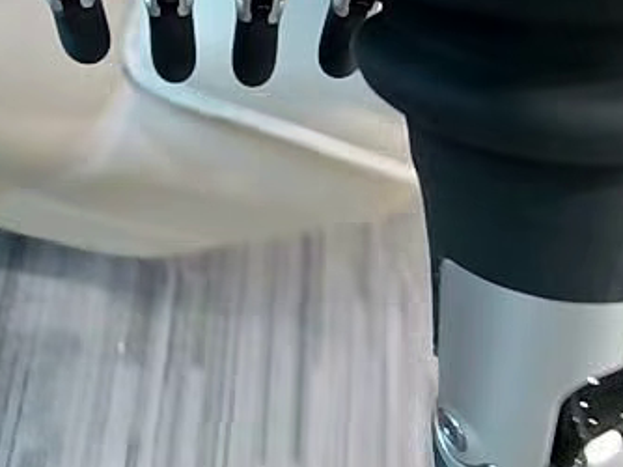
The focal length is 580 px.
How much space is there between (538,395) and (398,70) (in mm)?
40

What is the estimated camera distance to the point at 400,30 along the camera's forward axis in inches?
2.51

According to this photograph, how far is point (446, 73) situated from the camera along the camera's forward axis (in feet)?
0.198

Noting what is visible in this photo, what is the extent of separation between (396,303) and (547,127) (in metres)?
1.103

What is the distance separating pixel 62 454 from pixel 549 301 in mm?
669

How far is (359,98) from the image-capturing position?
0.282 metres

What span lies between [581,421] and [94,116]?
0.276 meters

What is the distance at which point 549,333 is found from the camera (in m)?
0.069

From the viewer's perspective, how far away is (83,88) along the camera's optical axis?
11.08 inches

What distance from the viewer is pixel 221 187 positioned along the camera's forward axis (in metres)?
0.358

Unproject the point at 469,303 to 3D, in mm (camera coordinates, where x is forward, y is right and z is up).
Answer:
(74, 18, -8)

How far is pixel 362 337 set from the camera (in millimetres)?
1054

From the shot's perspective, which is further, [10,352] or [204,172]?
[10,352]

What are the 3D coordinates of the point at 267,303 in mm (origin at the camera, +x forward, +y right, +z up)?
(886, -68, -104)

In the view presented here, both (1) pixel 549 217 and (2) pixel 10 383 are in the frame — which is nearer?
(1) pixel 549 217

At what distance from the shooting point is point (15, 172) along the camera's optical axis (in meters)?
0.337

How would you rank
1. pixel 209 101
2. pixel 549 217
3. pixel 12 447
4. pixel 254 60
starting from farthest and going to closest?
pixel 12 447 > pixel 209 101 > pixel 254 60 > pixel 549 217

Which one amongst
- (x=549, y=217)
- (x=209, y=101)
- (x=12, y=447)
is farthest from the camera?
(x=12, y=447)

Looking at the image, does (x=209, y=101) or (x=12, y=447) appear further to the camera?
(x=12, y=447)

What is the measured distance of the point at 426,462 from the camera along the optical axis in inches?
45.59

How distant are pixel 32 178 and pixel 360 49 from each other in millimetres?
332

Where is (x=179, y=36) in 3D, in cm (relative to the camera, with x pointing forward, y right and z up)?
(16.9, -3.9, 5.9)

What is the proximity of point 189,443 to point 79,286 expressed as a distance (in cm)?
25.4
